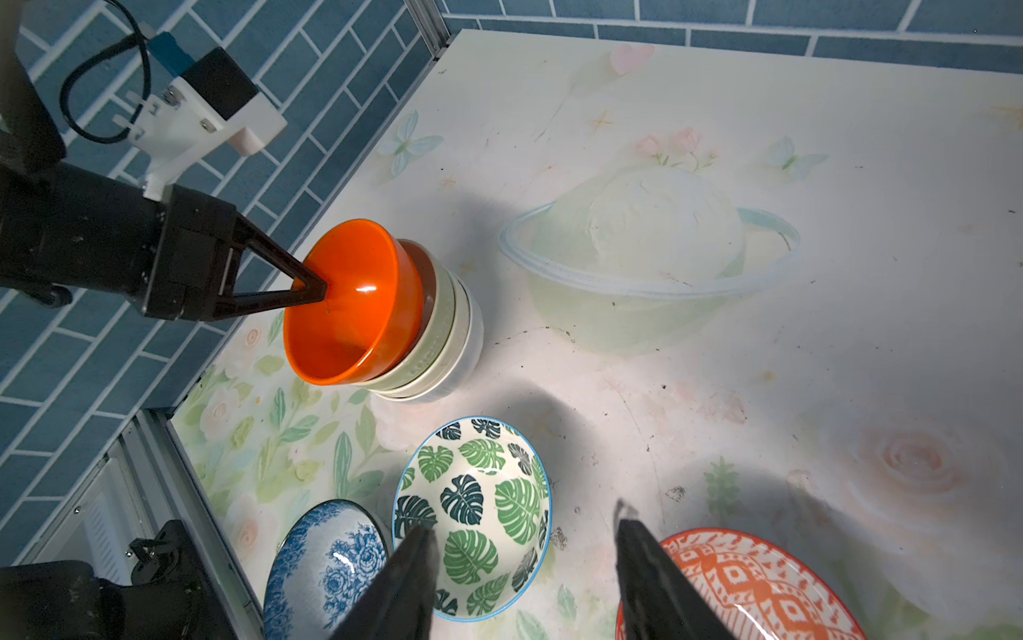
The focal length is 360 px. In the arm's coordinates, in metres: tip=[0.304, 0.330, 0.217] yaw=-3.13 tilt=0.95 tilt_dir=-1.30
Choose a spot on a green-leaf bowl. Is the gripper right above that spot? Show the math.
Green-leaf bowl: at (477, 509)
Where the gripper would land: (610, 522)
Offset right in the picture ≈ -0.105 m
Offset up in the picture ≈ 0.007 m
Picture right, in the arm's axes = (cos(yaw), sin(yaw)) = (cos(-3.13), sin(-3.13)) = (-1.000, -0.012)
Picture up, in the arm's axes = (-sin(yaw), cos(yaw)) = (0.012, -1.000)
Move = offset right · picture right + offset up · picture up = -0.105 · (-1.000, -0.012) + 0.007 · (0.012, -1.000) = (0.105, -0.006) m
Target = tip + move = (0.304, 0.330) + (0.105, -0.006) = (0.409, 0.324) m
Length of the move = √(0.105² + (-0.006)²) = 0.105 m
Lined up (within 0.02 m)? 0.105 ≥ 0.02, so no
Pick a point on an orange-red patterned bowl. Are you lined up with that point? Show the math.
Orange-red patterned bowl: at (764, 581)
Where the gripper would land: (610, 522)
Offset right in the picture ≈ 0.089 m
Offset up in the picture ≈ -0.027 m
Picture right, in the arm's axes = (cos(yaw), sin(yaw)) = (cos(-3.13), sin(-3.13)) = (-1.000, -0.012)
Picture up, in the arm's axes = (-sin(yaw), cos(yaw)) = (0.012, -1.000)
Move = offset right · picture right + offset up · picture up = 0.089 · (-1.000, -0.012) + (-0.027) · (0.012, -1.000) = (-0.089, 0.026) m
Target = tip + move = (0.304, 0.330) + (-0.089, 0.026) = (0.215, 0.356) m
Length of the move = √((-0.089)² + 0.026²) = 0.093 m
Lined up (within 0.02 m)? 0.093 ≥ 0.02, so no
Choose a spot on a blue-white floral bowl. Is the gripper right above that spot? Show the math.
Blue-white floral bowl: at (326, 566)
Where the gripper would land: (610, 522)
Offset right in the picture ≈ -0.241 m
Offset up in the picture ≈ -0.035 m
Picture right, in the arm's axes = (cos(yaw), sin(yaw)) = (cos(-3.13), sin(-3.13)) = (-1.000, -0.012)
Picture up, in the arm's axes = (-sin(yaw), cos(yaw)) = (0.012, -1.000)
Move = offset right · picture right + offset up · picture up = -0.241 · (-1.000, -0.012) + (-0.035) · (0.012, -1.000) = (0.241, 0.038) m
Target = tip + move = (0.304, 0.330) + (0.241, 0.038) = (0.545, 0.368) m
Length of the move = √(0.241² + 0.038²) = 0.244 m
Lined up (within 0.02 m)? 0.244 ≥ 0.02, so no
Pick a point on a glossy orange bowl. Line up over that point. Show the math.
Glossy orange bowl: at (342, 305)
Where the gripper would land: (610, 522)
Offset right in the picture ≈ -0.191 m
Offset up in the picture ≈ 0.150 m
Picture right, in the arm's axes = (cos(yaw), sin(yaw)) = (cos(-3.13), sin(-3.13)) = (-1.000, -0.012)
Picture up, in the arm's axes = (-sin(yaw), cos(yaw)) = (0.012, -1.000)
Move = offset right · picture right + offset up · picture up = -0.191 · (-1.000, -0.012) + 0.150 · (0.012, -1.000) = (0.193, -0.148) m
Target = tip + move = (0.304, 0.330) + (0.193, -0.148) = (0.497, 0.182) m
Length of the move = √(0.193² + (-0.148)²) = 0.243 m
Lined up before moving (within 0.02 m)? 0.243 ≥ 0.02, so no
